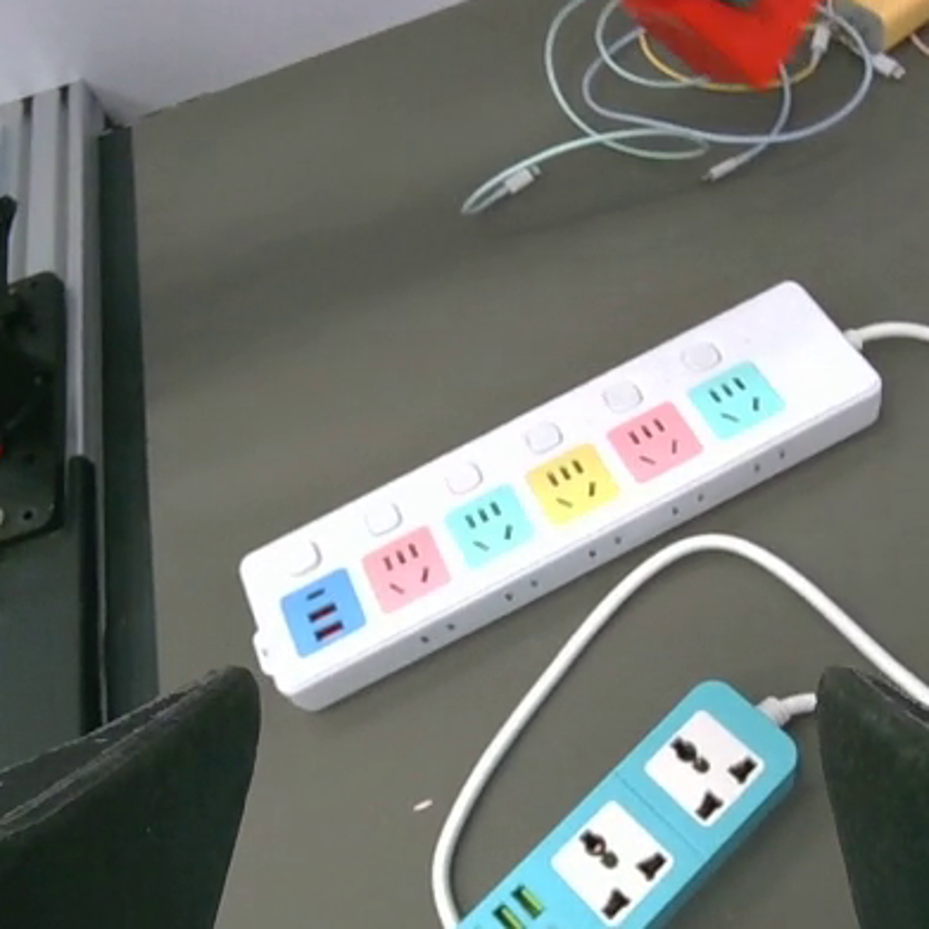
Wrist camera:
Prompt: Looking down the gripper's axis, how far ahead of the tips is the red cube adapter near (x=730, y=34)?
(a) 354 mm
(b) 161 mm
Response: a

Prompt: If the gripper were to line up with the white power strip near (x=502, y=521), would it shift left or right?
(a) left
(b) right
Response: a

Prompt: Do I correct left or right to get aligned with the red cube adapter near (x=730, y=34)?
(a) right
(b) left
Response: a

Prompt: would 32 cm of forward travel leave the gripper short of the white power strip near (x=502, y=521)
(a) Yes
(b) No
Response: b

